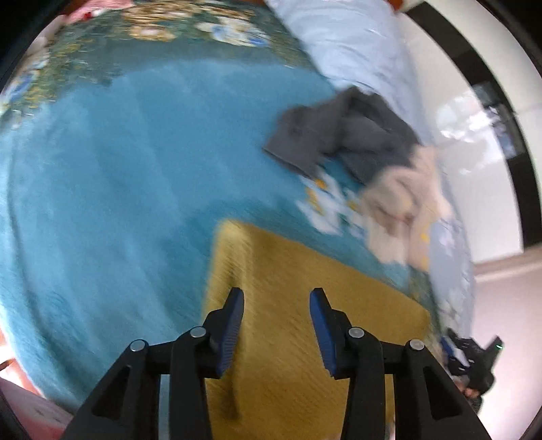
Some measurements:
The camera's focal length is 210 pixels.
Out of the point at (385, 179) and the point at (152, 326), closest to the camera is the point at (152, 326).
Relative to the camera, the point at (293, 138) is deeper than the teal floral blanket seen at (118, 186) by 101 mm.
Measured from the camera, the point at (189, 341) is 69 mm away.
